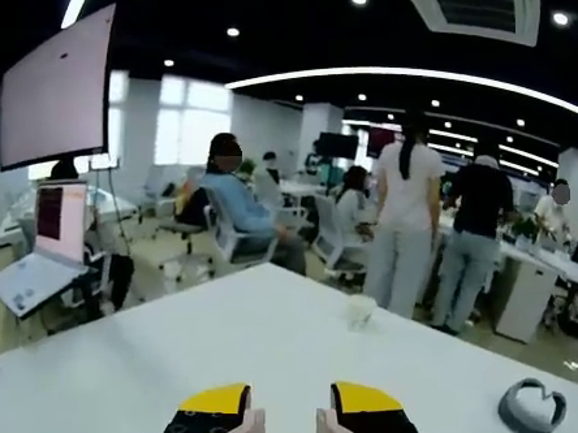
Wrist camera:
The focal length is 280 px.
[request] Tell me how much more distant the spot at pixel (115, 303) is than the spot at pixel (126, 369). No need to be exact.
[reply] 1.1 metres
[request] Tell me how much more distant the spot at pixel (218, 104) is than the spot at pixel (501, 358). No need to be exact.
[reply] 4.7 metres
[request] Tell me how much more distant the spot at pixel (419, 72) is than the spot at pixel (208, 212). No need to be exact.
[reply] 0.6 metres
[request] What's the straight distance from the spot at pixel (301, 429) over to the spot at pixel (218, 104)? No need to be exact.
[reply] 5.7 metres
[request] Please report the distance between the lens and the spot at pixel (301, 429). No need to be exact.
[reply] 0.4 metres
[request] The spot at pixel (501, 358) is how far from the spot at pixel (115, 303)? No need to be exact.
[reply] 2.0 metres
